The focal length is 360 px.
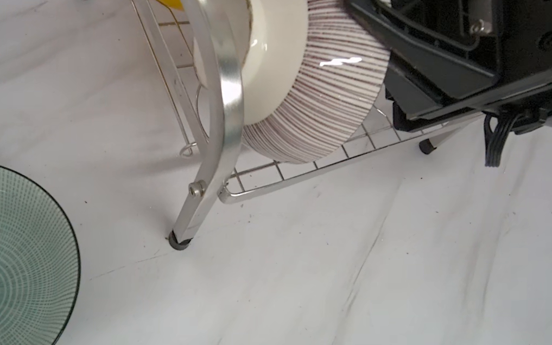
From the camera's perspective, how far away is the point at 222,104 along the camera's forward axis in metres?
0.16

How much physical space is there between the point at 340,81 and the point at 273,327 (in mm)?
177

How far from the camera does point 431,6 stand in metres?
0.20

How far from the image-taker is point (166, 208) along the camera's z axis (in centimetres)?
27.3

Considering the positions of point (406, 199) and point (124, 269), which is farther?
point (406, 199)

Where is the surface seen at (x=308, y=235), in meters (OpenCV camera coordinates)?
(0.026, 0.053, 0.322)

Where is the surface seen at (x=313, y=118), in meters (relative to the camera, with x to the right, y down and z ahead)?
(0.017, -0.024, 0.188)

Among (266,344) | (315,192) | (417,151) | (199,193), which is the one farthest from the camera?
(417,151)

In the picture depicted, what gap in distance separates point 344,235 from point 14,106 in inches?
11.28

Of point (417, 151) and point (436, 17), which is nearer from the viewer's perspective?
point (436, 17)

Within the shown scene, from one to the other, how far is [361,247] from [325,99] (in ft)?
0.64

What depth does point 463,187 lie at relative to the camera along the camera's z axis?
45.0cm

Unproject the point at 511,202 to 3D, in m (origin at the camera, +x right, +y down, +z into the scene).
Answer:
(0.276, 0.038, 0.478)

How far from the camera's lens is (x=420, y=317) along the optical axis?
340mm

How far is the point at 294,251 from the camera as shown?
309mm

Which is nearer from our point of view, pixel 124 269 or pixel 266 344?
pixel 124 269

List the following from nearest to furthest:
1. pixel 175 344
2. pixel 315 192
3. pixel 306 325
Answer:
pixel 175 344
pixel 306 325
pixel 315 192

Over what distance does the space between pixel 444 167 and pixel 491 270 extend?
114 mm

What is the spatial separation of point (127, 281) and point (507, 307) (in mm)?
378

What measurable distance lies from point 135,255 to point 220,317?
0.07 m

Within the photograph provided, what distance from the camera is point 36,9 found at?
29.6cm

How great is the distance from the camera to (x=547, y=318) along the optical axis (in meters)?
0.42

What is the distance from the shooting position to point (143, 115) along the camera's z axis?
299 millimetres
